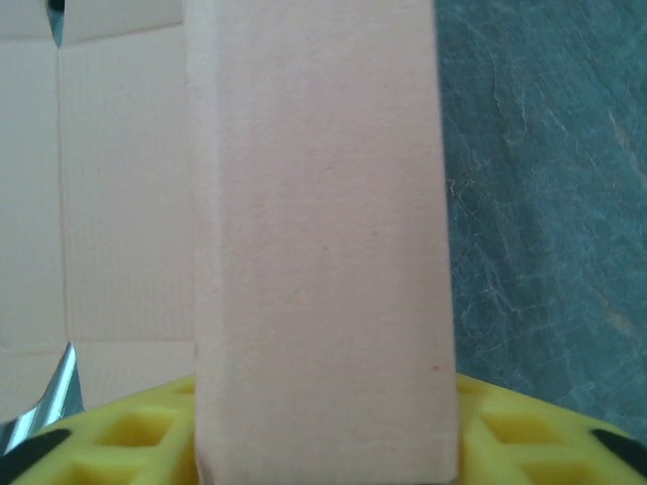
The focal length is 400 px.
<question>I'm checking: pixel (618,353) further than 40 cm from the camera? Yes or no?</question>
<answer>No</answer>
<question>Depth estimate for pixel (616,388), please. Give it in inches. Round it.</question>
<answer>10 in or so.</answer>
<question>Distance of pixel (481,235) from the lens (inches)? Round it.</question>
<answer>Roughly 11 in from the viewpoint.</answer>
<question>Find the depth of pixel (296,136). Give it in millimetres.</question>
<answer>Depth: 63 mm.</answer>
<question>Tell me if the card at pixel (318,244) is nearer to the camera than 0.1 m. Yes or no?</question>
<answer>Yes</answer>
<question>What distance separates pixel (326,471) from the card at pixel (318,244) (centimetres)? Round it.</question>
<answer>Just about 3 cm.</answer>
